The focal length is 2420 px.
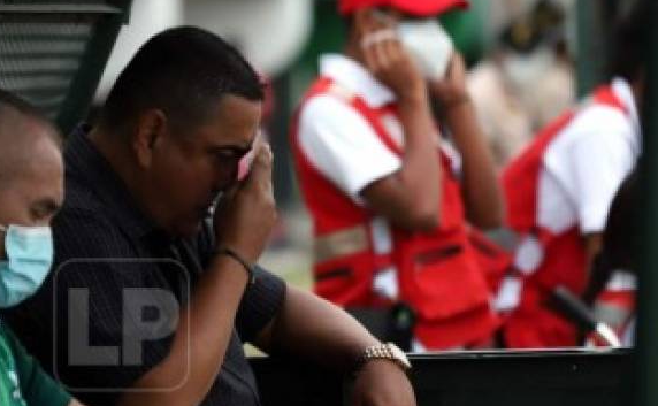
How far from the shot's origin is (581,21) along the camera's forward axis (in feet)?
29.5

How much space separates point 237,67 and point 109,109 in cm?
24

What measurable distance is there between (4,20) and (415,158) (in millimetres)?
1523

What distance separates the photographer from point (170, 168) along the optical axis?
13.8 feet

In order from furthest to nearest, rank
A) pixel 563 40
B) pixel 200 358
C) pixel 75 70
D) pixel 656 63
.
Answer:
pixel 563 40
pixel 75 70
pixel 200 358
pixel 656 63

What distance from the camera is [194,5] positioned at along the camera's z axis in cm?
2631

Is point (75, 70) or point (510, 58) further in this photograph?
point (510, 58)

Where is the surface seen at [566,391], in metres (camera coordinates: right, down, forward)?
(0.45, 0.36, 4.64)

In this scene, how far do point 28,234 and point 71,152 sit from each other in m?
0.74

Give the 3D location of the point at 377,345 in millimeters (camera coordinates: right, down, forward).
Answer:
(90, 263, 4483)

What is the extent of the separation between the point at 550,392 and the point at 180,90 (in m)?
0.97

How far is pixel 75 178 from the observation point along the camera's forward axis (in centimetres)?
422

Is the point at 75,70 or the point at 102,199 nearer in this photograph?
the point at 102,199

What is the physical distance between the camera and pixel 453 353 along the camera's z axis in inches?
184

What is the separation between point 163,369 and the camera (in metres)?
3.95

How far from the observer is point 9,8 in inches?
197

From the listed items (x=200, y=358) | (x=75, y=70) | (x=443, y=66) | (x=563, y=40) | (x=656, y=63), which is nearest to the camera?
(x=656, y=63)

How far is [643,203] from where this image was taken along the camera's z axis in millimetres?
2789

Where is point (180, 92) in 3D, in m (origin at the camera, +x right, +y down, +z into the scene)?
(-0.26, -0.19, 4.23)

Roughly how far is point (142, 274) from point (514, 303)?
2659 millimetres

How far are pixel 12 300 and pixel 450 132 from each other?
3.52 meters

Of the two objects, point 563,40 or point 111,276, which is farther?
point 563,40

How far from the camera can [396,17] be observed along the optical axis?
6581 millimetres
